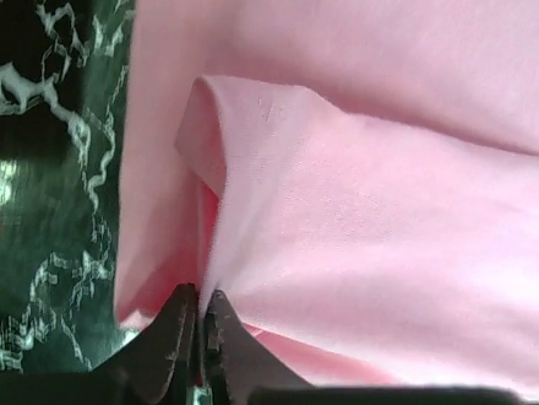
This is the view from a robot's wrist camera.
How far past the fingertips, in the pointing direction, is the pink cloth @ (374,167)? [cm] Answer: 3.8 cm.
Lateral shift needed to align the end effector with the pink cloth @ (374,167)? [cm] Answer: Right 5.6 cm.
